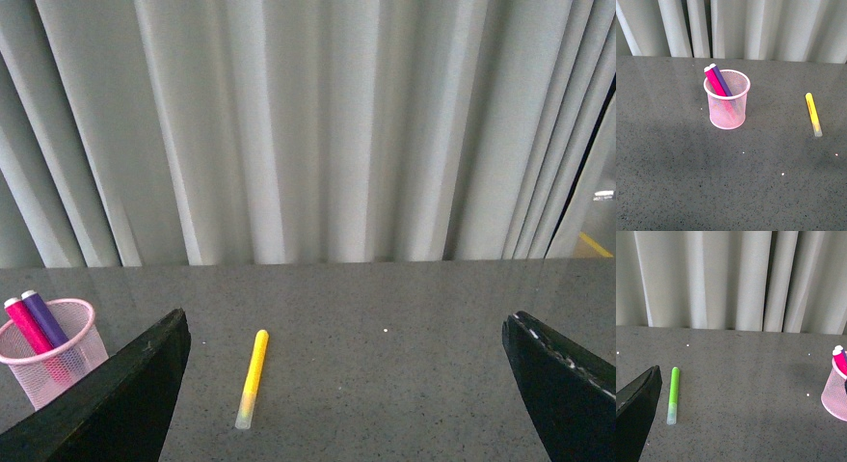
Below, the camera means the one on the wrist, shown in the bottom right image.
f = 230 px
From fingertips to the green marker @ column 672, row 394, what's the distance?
roughly 36.7 centimetres

